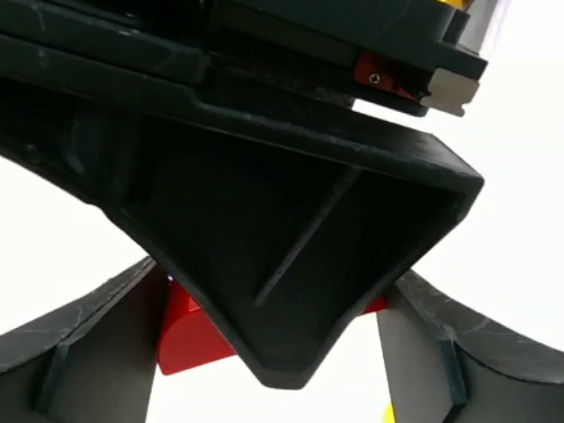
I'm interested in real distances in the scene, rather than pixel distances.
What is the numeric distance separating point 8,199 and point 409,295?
1.779 ft

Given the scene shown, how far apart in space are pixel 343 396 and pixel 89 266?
0.374 m

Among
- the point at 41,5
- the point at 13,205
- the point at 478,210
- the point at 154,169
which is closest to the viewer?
the point at 41,5

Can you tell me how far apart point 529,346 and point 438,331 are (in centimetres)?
1.5

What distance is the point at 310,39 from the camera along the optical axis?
81mm

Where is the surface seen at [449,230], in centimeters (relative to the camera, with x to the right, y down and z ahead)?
(3.2, 0.4, 9.4)

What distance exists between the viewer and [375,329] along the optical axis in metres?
0.421

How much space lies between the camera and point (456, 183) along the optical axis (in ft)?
0.278

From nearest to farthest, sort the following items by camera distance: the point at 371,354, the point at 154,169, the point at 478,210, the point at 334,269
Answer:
the point at 154,169 < the point at 334,269 < the point at 478,210 < the point at 371,354

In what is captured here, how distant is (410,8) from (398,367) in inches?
3.21

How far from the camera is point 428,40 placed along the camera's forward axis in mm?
74

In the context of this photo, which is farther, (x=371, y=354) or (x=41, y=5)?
(x=371, y=354)

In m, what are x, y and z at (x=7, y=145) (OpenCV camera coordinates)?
(-0.038, -0.009, 0.070)

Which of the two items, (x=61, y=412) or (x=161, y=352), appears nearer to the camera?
(x=61, y=412)

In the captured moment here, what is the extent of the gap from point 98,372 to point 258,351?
3.8 centimetres

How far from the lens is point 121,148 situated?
7.7 centimetres

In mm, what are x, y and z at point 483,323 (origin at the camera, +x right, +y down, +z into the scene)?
(37, 21, 92)

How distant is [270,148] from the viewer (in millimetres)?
87

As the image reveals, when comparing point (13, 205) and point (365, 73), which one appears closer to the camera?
point (365, 73)

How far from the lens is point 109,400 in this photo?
10.2 cm

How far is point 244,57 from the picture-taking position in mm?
79

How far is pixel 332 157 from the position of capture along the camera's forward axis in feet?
0.256

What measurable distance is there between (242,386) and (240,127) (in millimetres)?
450
